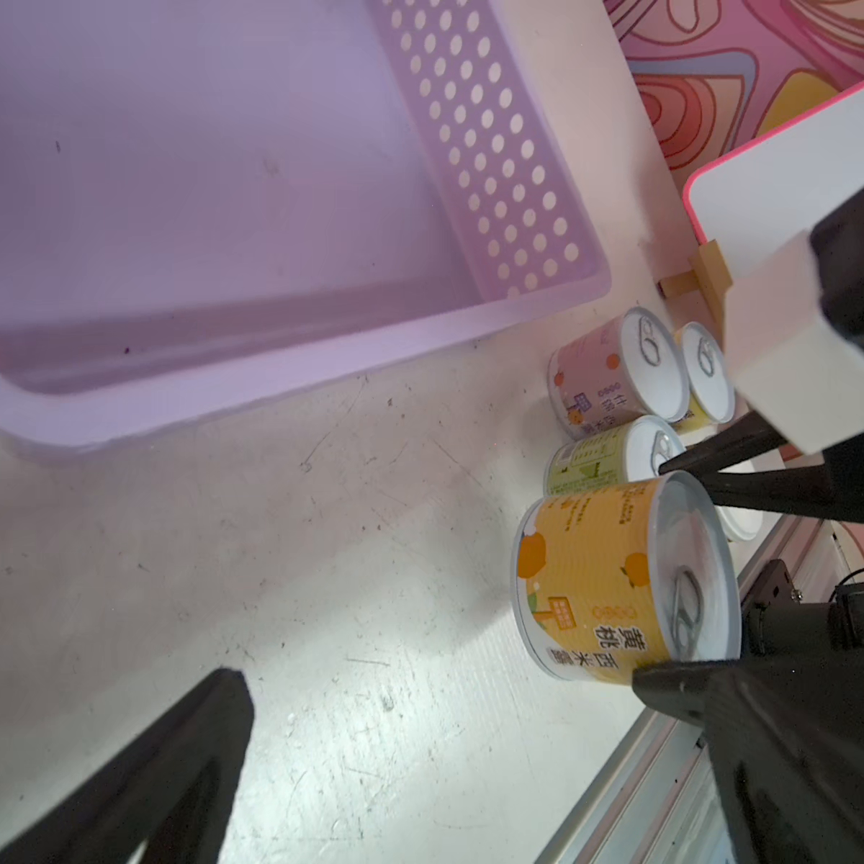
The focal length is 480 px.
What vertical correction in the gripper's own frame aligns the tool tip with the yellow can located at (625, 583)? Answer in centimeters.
4.1 centimeters down

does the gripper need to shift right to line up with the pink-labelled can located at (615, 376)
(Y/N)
Y

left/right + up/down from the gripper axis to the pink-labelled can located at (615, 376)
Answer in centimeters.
8.4 centimeters right; 2.0 centimeters down

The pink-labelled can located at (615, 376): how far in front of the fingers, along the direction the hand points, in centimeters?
~21.1 centimeters

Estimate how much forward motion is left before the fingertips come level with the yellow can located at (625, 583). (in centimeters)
~7.1 centimeters

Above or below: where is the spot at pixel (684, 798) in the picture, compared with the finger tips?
Below

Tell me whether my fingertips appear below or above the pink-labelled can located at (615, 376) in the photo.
Below

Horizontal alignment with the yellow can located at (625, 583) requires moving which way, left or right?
Right

